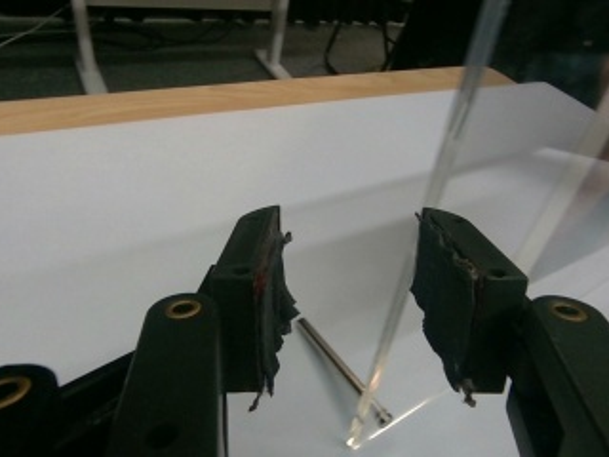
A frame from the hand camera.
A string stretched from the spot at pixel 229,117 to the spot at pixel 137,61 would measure 162 cm.
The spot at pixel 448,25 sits 151 cm from the camera.
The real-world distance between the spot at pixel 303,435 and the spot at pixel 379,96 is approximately 42 cm.
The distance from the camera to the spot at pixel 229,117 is 37 cm.
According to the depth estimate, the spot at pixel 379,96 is 51 cm from the camera.
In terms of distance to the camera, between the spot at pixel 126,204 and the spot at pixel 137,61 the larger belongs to the spot at pixel 137,61.
